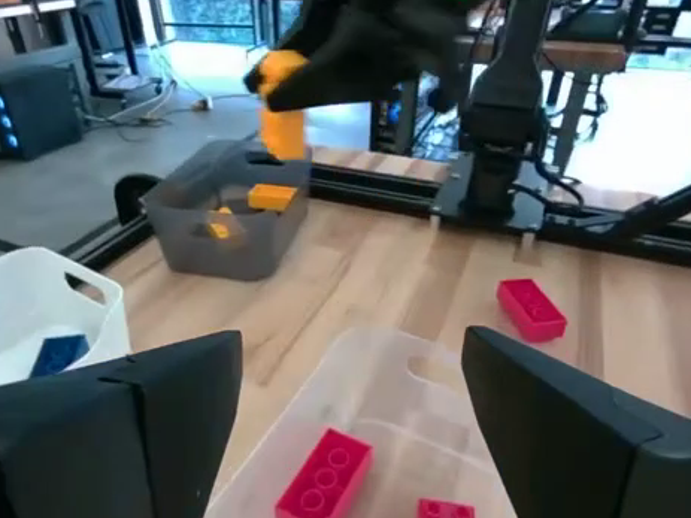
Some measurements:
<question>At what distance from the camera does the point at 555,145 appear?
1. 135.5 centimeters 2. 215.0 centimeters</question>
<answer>2</answer>
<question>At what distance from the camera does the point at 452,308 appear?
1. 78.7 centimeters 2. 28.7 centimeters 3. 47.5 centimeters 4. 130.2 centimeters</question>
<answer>3</answer>
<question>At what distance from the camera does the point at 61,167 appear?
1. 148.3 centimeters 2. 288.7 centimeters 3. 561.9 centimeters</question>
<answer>2</answer>
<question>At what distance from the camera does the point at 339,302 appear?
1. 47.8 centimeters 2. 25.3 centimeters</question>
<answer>1</answer>
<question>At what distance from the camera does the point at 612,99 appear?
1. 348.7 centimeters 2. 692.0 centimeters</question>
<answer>1</answer>
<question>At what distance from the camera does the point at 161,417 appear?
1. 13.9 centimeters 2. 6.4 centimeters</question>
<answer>2</answer>
